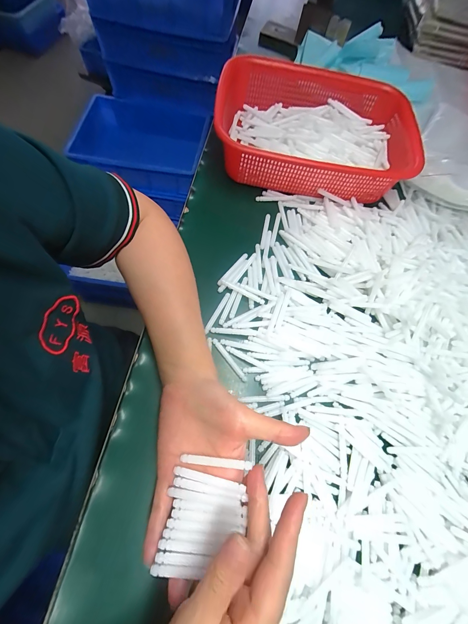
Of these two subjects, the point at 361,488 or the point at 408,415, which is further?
the point at 408,415

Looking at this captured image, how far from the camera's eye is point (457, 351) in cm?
31.4

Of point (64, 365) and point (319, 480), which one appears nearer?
point (64, 365)

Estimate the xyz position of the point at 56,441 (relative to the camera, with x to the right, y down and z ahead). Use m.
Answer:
(-0.144, 0.105, 0.220)

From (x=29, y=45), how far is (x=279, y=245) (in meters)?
2.082

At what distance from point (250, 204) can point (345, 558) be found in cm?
41.1

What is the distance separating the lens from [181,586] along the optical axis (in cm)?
18.9

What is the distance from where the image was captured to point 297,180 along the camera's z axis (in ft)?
1.247

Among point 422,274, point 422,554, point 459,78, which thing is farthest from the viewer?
point 459,78

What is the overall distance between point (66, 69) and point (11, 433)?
1.937 m

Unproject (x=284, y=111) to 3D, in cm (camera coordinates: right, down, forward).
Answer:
(8.3, -32.8, 44.6)

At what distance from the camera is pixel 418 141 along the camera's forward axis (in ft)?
1.262

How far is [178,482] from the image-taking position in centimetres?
21.5

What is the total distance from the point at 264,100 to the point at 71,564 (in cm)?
63.3

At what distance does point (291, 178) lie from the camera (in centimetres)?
37.9

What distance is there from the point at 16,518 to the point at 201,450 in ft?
0.441

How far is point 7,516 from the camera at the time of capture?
0.189m

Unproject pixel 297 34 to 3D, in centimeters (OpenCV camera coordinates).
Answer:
(13.8, -60.1, 58.9)

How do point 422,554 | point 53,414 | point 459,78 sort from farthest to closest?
point 459,78
point 422,554
point 53,414

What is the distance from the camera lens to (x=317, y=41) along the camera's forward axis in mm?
517

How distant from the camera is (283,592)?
158mm

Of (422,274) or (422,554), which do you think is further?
(422,274)

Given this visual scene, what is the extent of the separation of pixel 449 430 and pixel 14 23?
2.451 metres
